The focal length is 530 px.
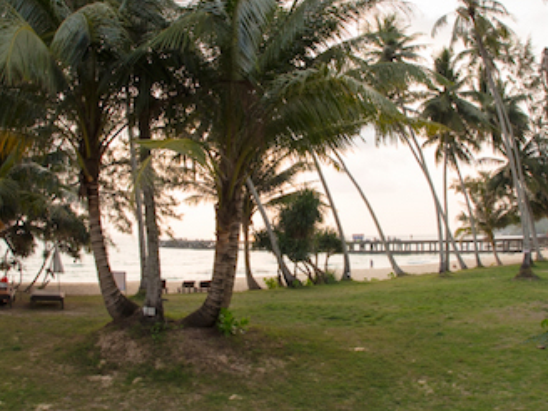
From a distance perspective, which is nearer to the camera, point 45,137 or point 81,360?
point 81,360

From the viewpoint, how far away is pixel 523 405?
707 cm

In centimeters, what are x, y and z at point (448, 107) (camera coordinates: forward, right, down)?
(2582, 871, -486)

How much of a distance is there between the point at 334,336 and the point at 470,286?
7.78m

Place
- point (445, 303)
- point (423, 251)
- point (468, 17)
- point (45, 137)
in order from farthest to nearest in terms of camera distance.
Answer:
point (423, 251), point (468, 17), point (445, 303), point (45, 137)

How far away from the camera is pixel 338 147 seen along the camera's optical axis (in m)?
10.6

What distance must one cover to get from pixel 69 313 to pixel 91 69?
7.44 metres

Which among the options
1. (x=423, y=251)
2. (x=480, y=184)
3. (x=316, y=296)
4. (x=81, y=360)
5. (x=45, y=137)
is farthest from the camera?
(x=423, y=251)

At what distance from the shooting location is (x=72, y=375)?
28.5ft

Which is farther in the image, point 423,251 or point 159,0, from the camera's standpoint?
point 423,251

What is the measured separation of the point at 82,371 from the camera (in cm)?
878

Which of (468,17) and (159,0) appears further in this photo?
(468,17)

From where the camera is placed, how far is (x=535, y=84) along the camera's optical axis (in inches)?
1185

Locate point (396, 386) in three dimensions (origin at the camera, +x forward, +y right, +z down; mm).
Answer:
(8201, 1929, 2821)

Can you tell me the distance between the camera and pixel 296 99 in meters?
8.95

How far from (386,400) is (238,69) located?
587 centimetres

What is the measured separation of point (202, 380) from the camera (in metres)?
8.42

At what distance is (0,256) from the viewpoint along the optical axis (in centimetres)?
2290

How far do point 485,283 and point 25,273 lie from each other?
30955mm

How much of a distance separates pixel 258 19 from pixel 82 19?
284 cm

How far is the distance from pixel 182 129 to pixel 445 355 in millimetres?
6708

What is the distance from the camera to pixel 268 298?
1733 cm

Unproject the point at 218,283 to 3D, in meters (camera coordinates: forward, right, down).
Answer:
(9.95, -1.01, 1.43)
